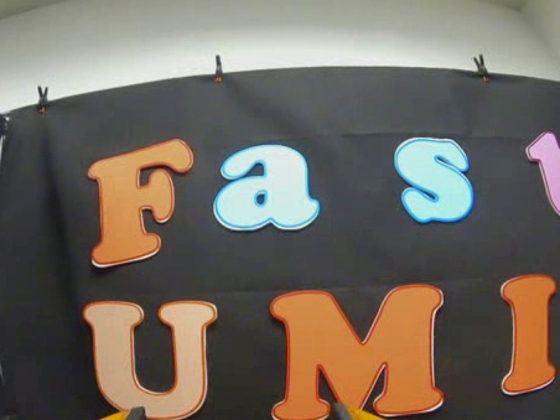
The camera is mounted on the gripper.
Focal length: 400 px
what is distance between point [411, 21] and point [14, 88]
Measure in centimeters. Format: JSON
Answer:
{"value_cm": 193.0}
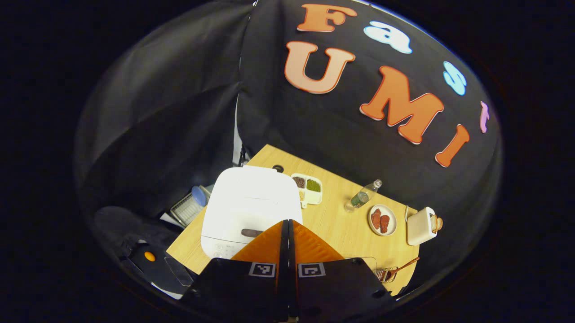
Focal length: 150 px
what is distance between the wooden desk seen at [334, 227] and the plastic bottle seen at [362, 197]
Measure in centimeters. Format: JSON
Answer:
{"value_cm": 16.2}
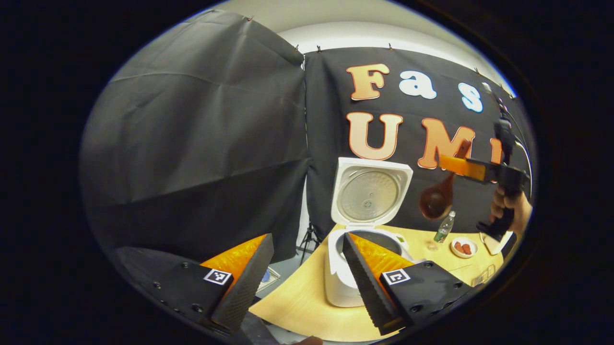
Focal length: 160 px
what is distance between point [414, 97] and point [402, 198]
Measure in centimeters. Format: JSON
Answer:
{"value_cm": 69.6}
